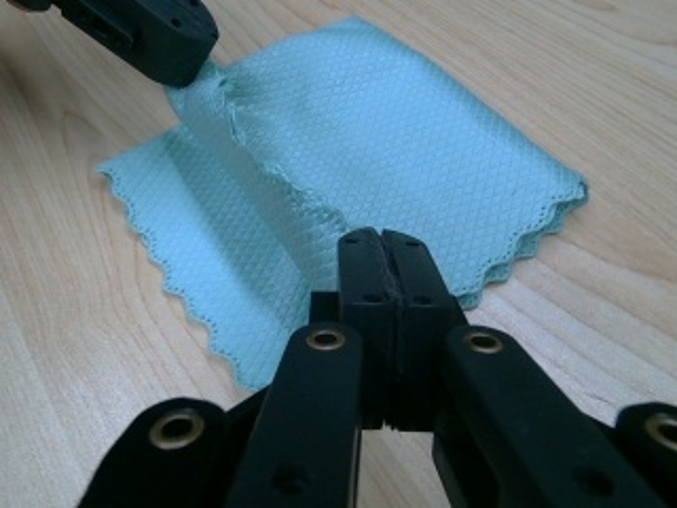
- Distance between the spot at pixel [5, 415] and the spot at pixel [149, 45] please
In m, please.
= 0.115
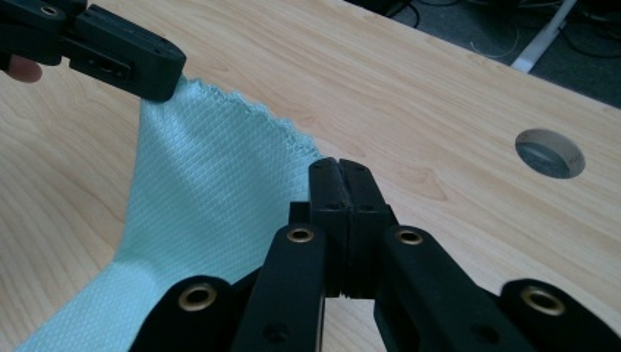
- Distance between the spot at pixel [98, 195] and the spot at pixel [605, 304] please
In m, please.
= 0.338
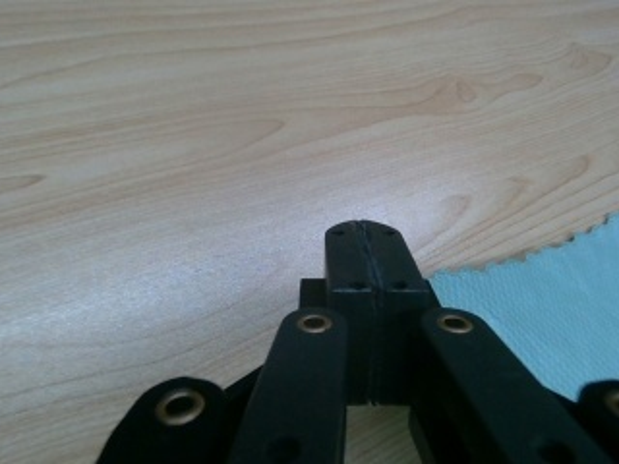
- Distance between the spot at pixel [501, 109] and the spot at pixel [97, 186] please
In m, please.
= 0.203
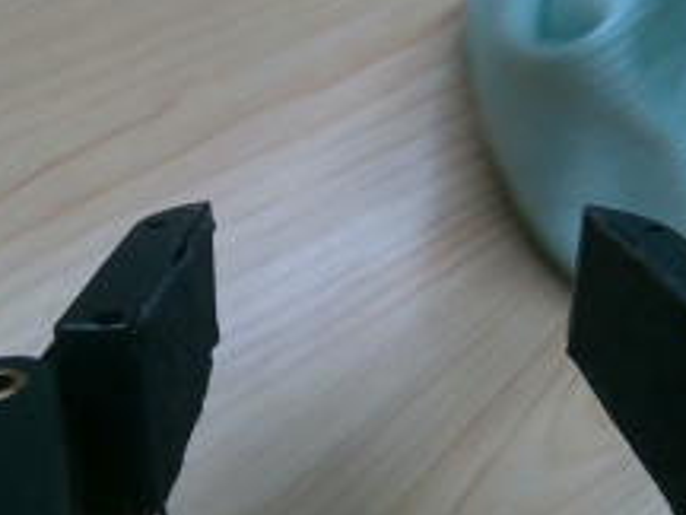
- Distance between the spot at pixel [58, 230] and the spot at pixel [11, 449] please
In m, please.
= 0.113
